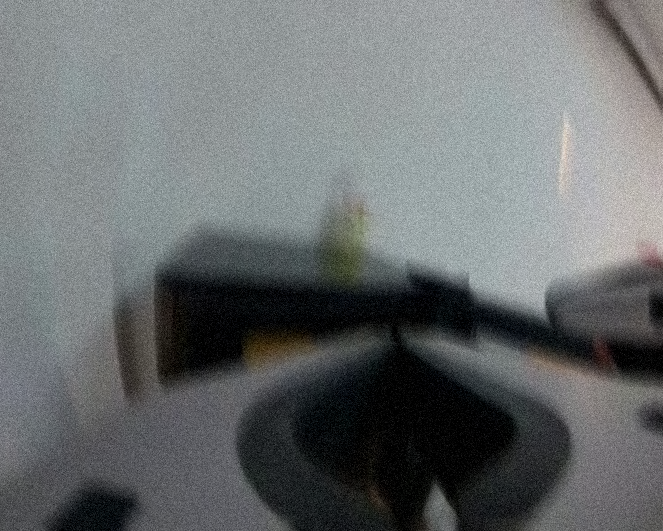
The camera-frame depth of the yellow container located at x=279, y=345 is 44.8 cm.
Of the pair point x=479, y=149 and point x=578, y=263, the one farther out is point x=578, y=263.
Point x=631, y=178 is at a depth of 114.6 cm.
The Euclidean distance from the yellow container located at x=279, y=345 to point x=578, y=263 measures 149.5 cm.
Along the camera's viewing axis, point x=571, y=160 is 89.1 cm out.
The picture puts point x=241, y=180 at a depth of 58.3 cm.
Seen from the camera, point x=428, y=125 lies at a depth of 66.6 cm.
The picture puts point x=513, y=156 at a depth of 78.3 cm.
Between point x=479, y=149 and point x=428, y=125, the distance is 21.6 cm.
